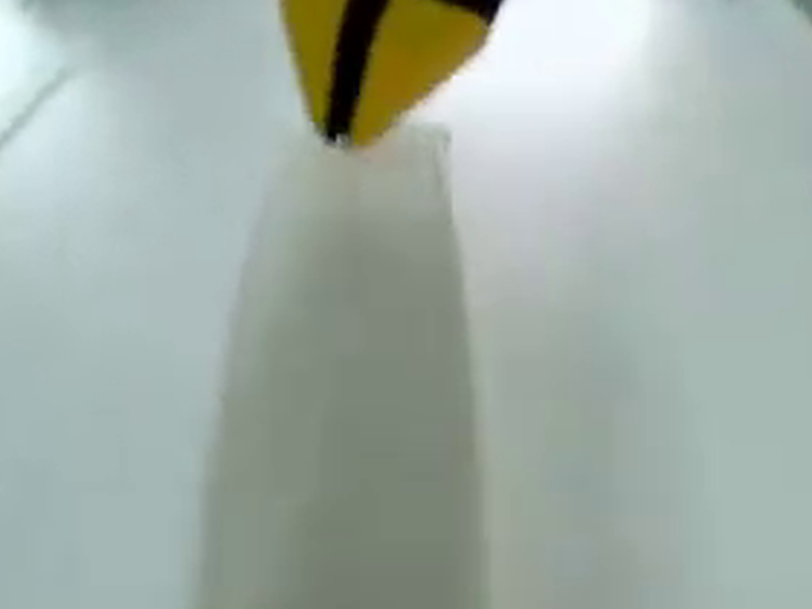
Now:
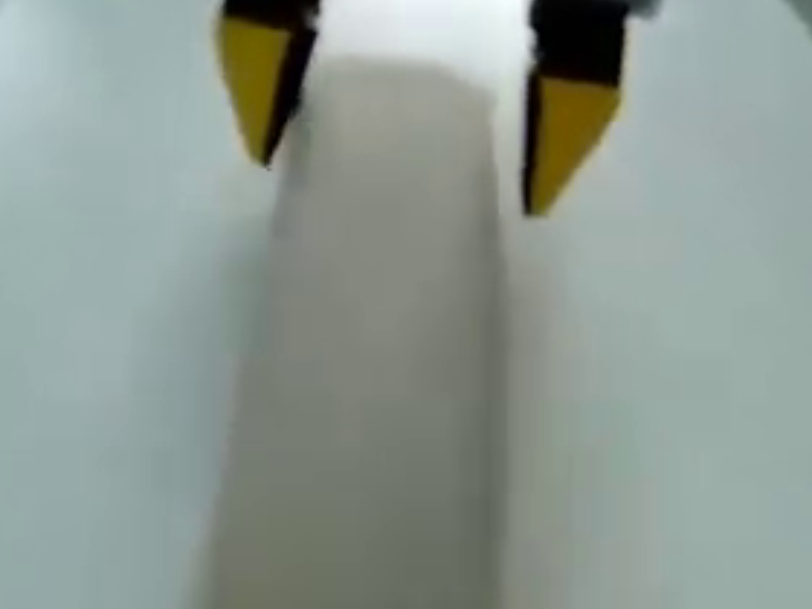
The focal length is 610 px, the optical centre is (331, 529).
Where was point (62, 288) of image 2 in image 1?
[109, 380]
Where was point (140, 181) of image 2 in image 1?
[185, 271]
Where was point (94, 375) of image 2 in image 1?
[137, 467]
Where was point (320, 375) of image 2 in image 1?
[342, 469]
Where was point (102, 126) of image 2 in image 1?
[149, 216]
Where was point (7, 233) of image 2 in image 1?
[58, 324]
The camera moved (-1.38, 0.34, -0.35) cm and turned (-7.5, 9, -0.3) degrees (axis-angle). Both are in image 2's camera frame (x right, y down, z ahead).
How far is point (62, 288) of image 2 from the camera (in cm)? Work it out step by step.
In image 1: (109, 380)
Lens distortion: too large to triangulate
Depth ~ 15.5 cm
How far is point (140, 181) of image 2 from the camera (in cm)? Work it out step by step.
In image 1: (185, 271)
Lens distortion: too large to triangulate
Depth ~ 16.5 cm
